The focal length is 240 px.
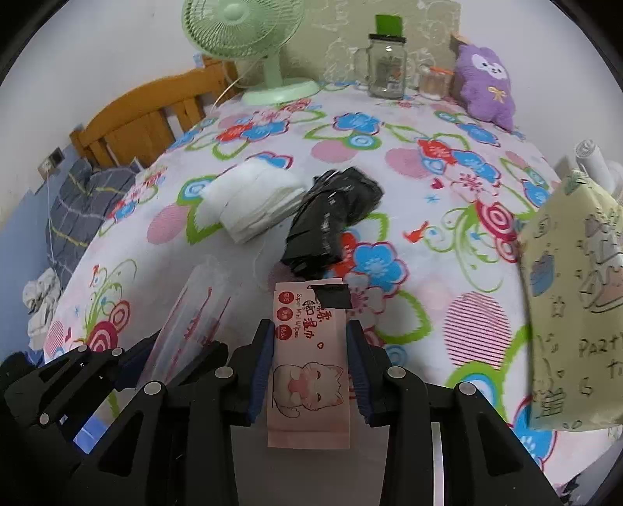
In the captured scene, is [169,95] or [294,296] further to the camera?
[169,95]

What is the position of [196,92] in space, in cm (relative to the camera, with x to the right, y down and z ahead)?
(-32.1, -49.6, 49.1)

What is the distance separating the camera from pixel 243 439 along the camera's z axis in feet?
0.356

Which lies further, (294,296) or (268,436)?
(294,296)

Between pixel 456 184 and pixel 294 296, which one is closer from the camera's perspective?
pixel 294 296

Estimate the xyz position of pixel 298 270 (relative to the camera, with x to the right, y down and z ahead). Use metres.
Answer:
(-0.007, 0.002, 0.151)

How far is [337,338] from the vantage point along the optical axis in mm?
114

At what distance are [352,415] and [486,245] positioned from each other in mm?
170

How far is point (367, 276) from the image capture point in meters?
0.162

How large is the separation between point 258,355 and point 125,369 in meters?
0.075

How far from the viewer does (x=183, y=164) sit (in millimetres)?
288

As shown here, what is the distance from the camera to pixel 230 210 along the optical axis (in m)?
0.185

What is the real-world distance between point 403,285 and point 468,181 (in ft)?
0.548

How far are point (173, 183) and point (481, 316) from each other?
13.83 inches

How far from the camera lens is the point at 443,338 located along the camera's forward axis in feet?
0.430

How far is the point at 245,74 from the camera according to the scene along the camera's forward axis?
0.476m

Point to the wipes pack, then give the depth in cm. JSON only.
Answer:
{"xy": [307, 374], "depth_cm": 10.8}

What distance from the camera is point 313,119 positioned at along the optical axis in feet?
1.046
